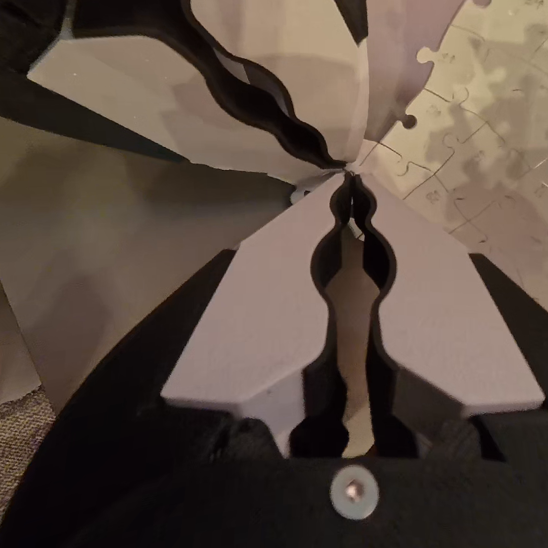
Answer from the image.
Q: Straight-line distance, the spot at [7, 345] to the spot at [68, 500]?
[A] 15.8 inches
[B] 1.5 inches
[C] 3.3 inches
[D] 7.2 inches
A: D
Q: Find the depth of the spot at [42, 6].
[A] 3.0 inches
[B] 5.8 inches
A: A
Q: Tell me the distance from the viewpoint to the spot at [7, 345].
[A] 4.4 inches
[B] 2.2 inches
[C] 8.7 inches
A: C
